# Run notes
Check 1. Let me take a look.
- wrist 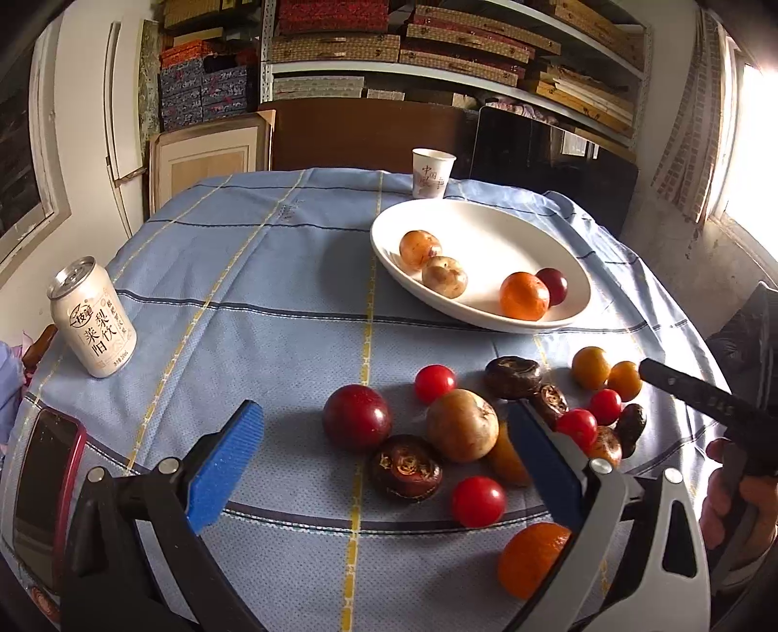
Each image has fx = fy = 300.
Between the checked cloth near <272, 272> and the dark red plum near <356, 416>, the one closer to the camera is the dark red plum.
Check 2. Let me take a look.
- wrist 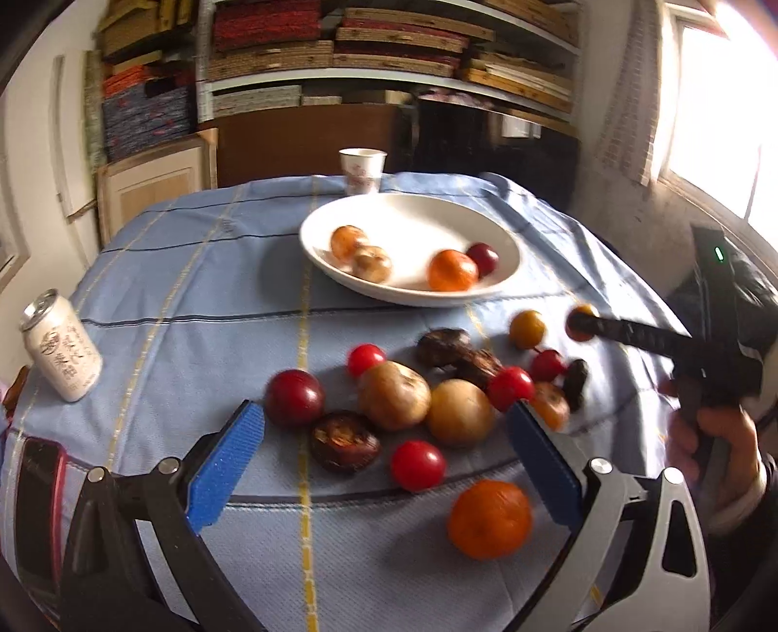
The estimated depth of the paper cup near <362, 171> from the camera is 45.8 centimetres.
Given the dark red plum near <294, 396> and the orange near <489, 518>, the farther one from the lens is the dark red plum.
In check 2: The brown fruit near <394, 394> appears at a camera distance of 16.8 centimetres.
